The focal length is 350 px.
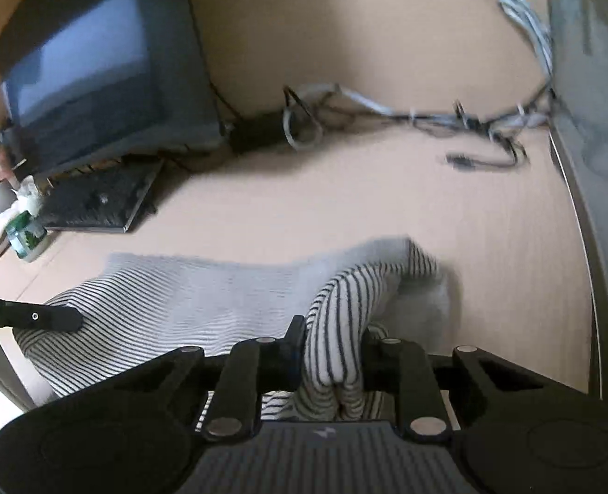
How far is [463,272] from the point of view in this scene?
0.246 metres

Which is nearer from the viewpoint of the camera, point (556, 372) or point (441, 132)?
point (556, 372)

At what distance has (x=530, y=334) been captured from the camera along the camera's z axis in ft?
0.624

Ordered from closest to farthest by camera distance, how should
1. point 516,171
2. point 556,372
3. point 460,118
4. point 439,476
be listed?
point 439,476 < point 556,372 < point 516,171 < point 460,118

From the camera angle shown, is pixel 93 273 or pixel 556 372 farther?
pixel 93 273

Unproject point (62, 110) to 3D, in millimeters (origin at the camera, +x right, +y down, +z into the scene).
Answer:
(-438, -240, 481)

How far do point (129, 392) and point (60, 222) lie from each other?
640mm

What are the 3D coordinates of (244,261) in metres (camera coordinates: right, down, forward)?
(-0.056, 0.014, 0.329)

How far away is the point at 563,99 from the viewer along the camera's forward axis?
25.1cm

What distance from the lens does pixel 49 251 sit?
1.666 feet

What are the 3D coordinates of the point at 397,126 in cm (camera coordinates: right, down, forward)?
(12.9, -16.9, 45.6)

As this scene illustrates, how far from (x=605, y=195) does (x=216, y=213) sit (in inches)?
15.58

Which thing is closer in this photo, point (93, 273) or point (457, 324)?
point (457, 324)

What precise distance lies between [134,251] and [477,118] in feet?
1.514

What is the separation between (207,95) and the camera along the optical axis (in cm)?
33.7

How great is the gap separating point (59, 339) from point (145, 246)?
0.237m

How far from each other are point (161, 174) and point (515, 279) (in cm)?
55.9

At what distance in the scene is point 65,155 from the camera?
0.560 m

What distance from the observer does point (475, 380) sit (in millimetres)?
68

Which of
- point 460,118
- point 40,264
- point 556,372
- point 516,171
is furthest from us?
point 40,264

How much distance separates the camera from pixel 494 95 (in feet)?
1.204

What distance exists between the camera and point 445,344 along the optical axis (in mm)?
191

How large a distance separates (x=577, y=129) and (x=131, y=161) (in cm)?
60.6
